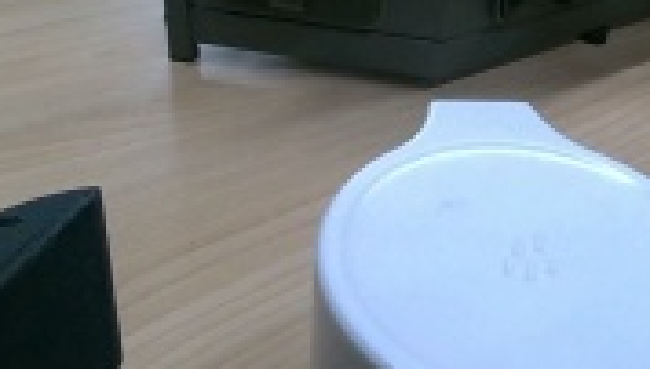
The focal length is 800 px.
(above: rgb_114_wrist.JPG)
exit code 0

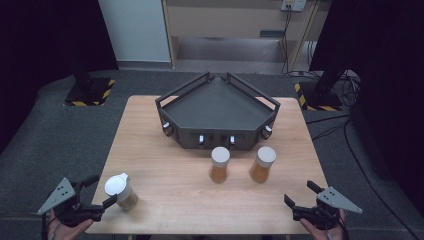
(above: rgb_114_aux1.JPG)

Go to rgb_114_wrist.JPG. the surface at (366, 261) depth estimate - 12 cm
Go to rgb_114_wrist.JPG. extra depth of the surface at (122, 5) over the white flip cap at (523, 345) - 39 cm
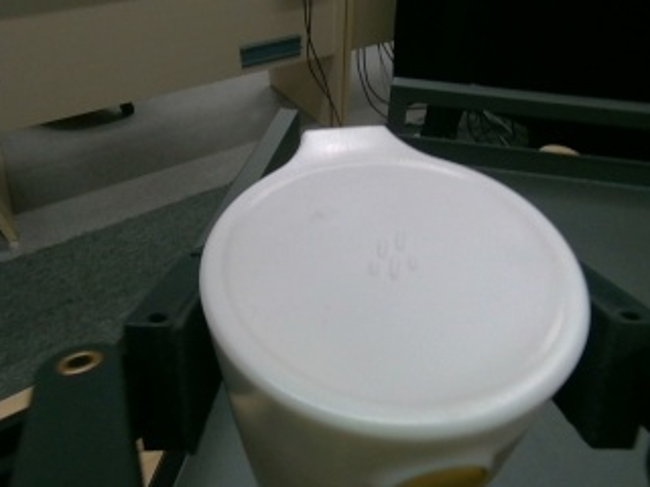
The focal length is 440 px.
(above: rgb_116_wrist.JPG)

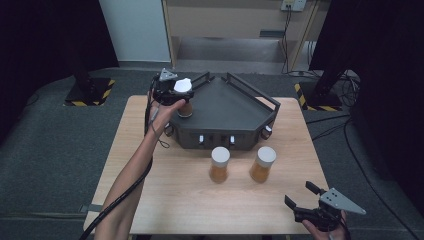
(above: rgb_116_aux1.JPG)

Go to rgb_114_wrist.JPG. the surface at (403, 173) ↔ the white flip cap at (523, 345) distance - 4 cm
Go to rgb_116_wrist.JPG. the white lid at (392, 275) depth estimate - 8 cm
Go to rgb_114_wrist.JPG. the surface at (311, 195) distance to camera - 35 cm
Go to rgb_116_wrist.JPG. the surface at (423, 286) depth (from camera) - 8 cm
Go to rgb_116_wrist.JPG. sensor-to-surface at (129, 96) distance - 132 cm
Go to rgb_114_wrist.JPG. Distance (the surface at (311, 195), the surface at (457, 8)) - 13 cm
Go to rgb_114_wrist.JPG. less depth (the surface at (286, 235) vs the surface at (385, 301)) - The surface at (385, 301)
